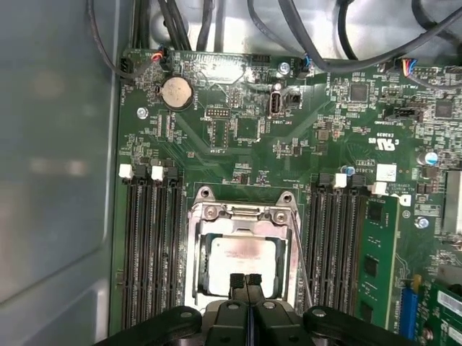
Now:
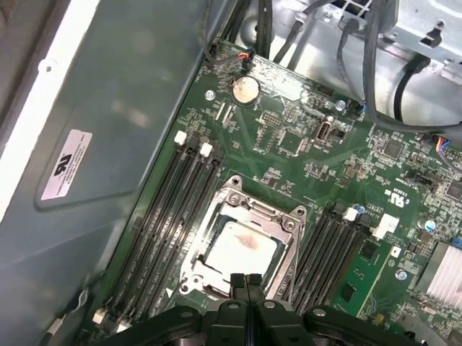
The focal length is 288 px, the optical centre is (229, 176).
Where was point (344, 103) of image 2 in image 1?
[287, 64]
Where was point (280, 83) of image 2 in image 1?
[211, 70]
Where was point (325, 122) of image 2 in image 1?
[274, 93]
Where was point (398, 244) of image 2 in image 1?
[406, 191]
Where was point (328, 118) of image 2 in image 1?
[276, 87]
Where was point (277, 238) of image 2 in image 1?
[272, 236]
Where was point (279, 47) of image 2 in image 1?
[196, 33]
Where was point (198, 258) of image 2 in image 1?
[197, 290]
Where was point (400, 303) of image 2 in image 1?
[432, 253]
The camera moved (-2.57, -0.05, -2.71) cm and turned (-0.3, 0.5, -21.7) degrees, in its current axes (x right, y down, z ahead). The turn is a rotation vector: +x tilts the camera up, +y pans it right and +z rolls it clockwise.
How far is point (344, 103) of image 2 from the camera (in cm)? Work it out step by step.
Same point in image 1: (287, 64)
Lens distortion: small
Corrected for the turn = (287, 64) rotated by (0.3, -0.5, 21.7) degrees = (322, 91)
Disparity in x = 322 - 344 = -22 px
Pixels from centre = 322 - 229 = 93 px
Depth = (focal length * move right - pixels from centre * move ahead) / disparity = (288 * (-2.57) - 93 * (-2.71)) / (-22) = (-740.16 - (-252.03)) / (-22) = -488.13 / (-22) = 22.2 cm
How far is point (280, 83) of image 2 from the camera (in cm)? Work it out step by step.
Same point in image 1: (211, 70)
Lens distortion: small
Corrected for the turn = (211, 70) rotated by (0.3, -0.5, 21.7) degrees = (249, 69)
Disparity in x = 249 - 280 = -31 px
Pixels from centre = 249 - 229 = 20 px
Depth = (focal length * move right - pixels from centre * move ahead) / disparity = (288 * (-2.57) - 20 * (-2.71)) / (-31) = (-740.16 - (-54.2)) / (-31) = -685.96 / (-31) = 22.1 cm
